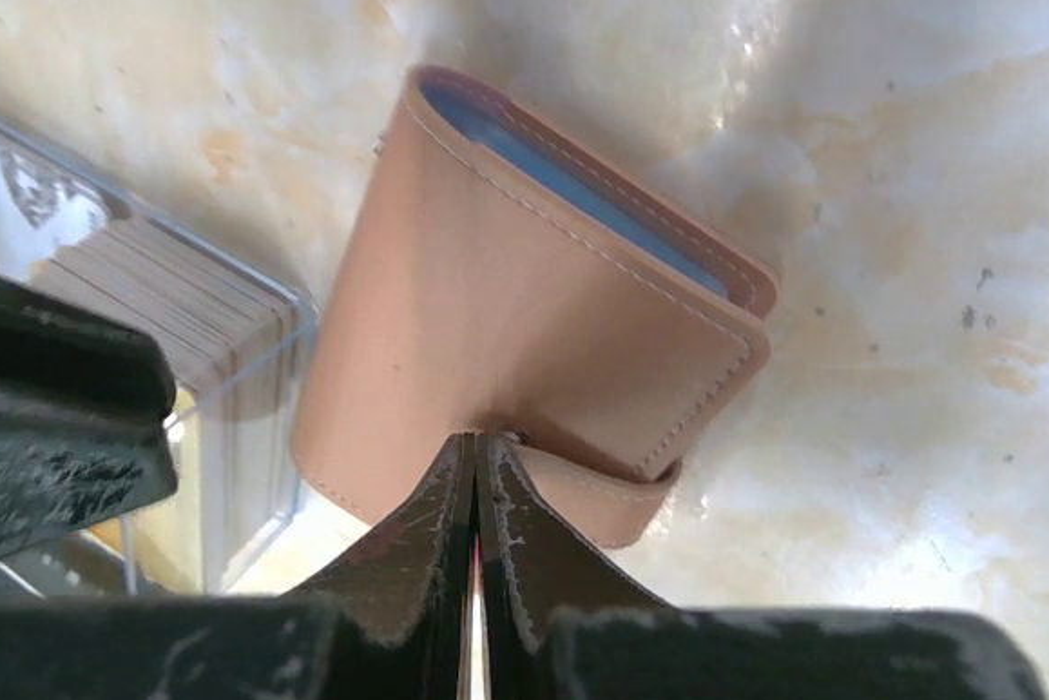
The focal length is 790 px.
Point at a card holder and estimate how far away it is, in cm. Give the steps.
Position in the image: (553, 329)
Edges: (339, 271), (725, 402)
Span in the image = √((725 − 339)² + (402 − 271)²) = 408 px
Real span ≈ 7.8 cm
Distance from the camera = focal length × real span ÷ span in the image = 790 × 7.8 ÷ 408 = 15.1 cm
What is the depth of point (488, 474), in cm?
11.9
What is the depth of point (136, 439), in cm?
9.0
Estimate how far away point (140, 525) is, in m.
0.21
